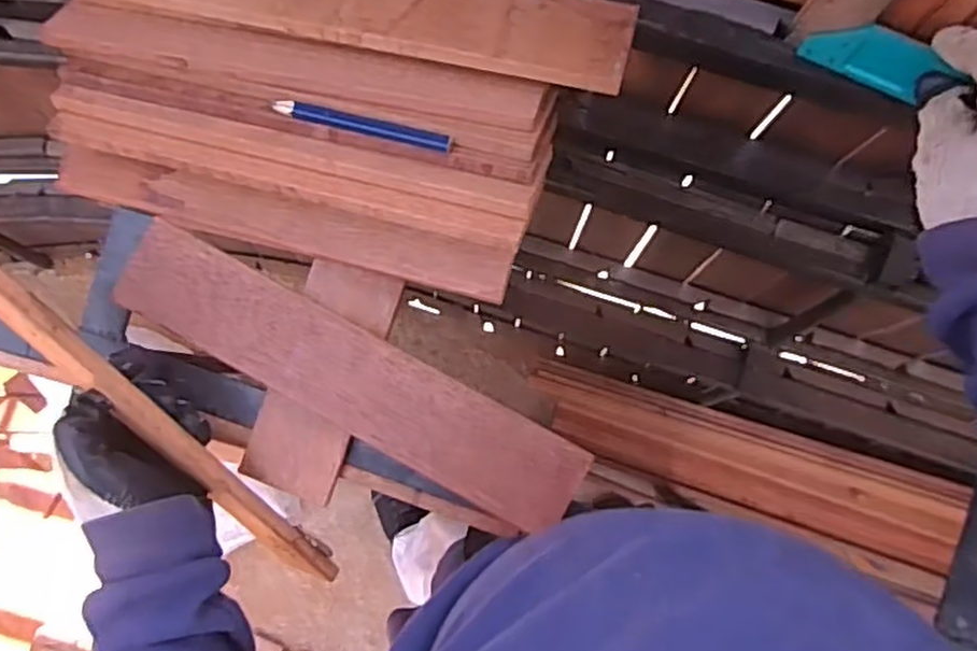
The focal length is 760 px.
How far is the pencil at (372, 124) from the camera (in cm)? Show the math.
Edge pixels: (272, 106), (452, 146)
Actual size across the view ≈ 11.6 cm
Size in pixels = sqrt((452 - 272)^2 + (146 - 106)^2) = 184 px
Depth = focal length * actual size / size in pixels = 760 * 11.6 / 184 = 47.9 cm
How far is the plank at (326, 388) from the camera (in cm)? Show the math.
Edge pixels: (126, 260), (566, 506)
Actual size across the view ≈ 33.1 cm
Size in pixels = sqrt((566 - 126)^2 + (506 - 260)^2) = 504 px
Depth = focal length * actual size / size in pixels = 760 * 33.1 / 504 = 49.9 cm
